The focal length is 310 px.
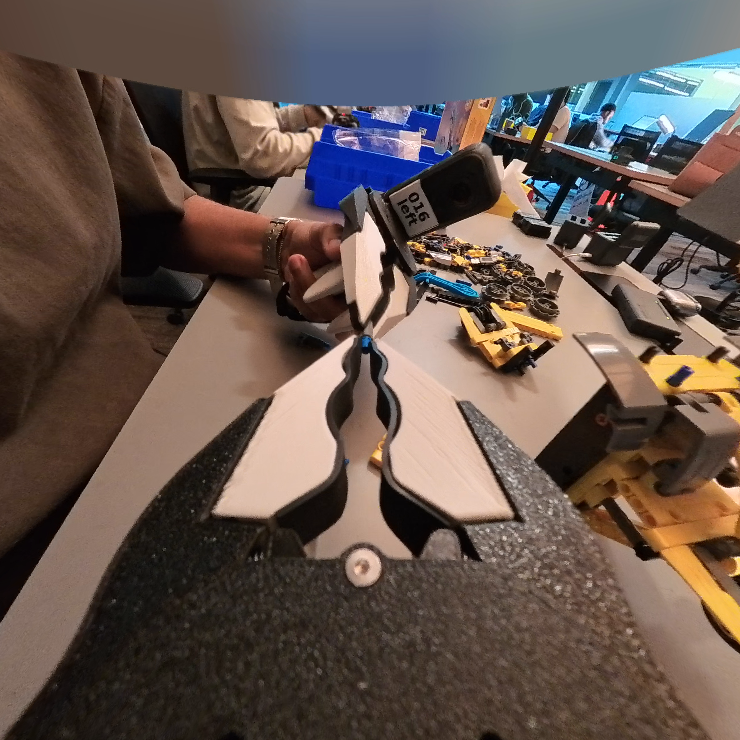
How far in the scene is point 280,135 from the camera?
2.842 ft

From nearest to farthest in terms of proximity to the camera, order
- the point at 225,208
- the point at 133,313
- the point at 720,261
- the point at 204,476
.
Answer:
the point at 204,476
the point at 225,208
the point at 133,313
the point at 720,261

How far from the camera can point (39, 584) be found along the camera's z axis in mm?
146

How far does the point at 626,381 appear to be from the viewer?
0.434ft

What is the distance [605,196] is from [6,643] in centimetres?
455.7

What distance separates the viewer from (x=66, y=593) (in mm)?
146

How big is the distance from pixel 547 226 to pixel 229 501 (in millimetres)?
819

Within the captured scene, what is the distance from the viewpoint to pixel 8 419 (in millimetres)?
173

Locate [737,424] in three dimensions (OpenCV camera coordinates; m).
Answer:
(0.152, 0.023, 0.128)

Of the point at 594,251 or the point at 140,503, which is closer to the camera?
the point at 140,503

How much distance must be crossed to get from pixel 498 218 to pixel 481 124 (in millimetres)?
355

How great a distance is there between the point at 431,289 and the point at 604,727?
1.380 feet

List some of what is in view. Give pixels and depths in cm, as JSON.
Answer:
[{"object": "yellow brick model", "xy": [656, 472], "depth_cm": 15.2}]

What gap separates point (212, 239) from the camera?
1.096ft

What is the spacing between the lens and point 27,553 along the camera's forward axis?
0.543ft

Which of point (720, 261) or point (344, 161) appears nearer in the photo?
point (344, 161)

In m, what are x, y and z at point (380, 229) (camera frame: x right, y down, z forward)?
(0.008, -0.104, 0.229)

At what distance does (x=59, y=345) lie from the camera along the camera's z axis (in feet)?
0.716
